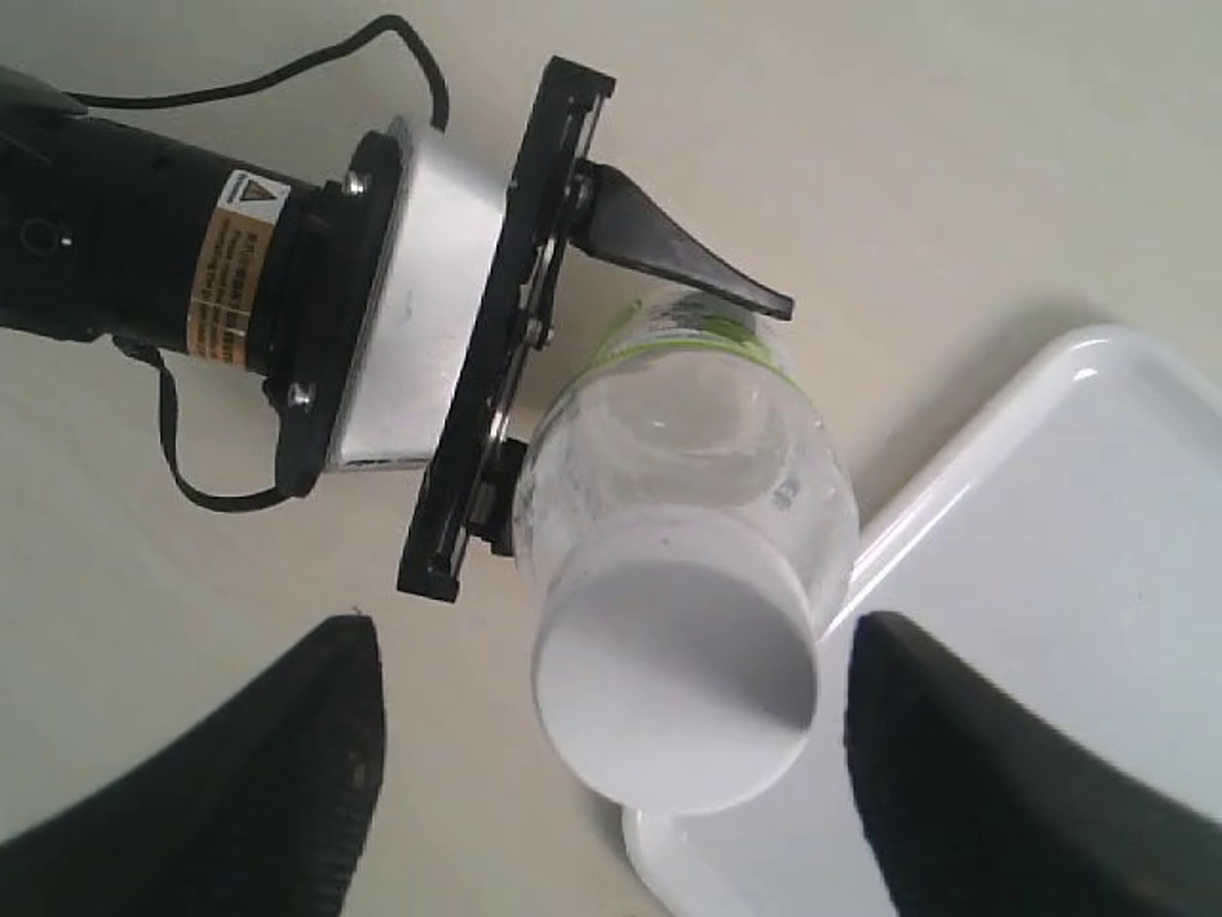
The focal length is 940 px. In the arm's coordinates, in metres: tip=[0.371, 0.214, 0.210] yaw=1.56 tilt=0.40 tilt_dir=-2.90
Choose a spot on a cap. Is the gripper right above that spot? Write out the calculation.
Cap: pixel (671, 669)
Going straight down, the gripper lands at: (622, 680)
Error right in the image ≈ 0.007 m
Error up in the image ≈ 0.002 m
Image right, in the arm's axes = (cos(yaw), sin(yaw)) = (cos(1.56), sin(1.56)) = (0.011, 1.000)
Image up, in the arm's axes = (-sin(yaw), cos(yaw)) = (-1.000, 0.011)
Move = error right * image right + error up * image up = 0.007 * (0.011, 1.000) + 0.002 * (-1.000, 0.011) = (-0.002, 0.007) m
New position = tip + move = (0.371, 0.214) + (-0.002, 0.007) = (0.369, 0.221) m
Length of the move = sqrt((-0.002)^2 + 0.007^2) = 0.007 m
Lined up (within 0.02 m)? 0.007 < 0.02, so yes
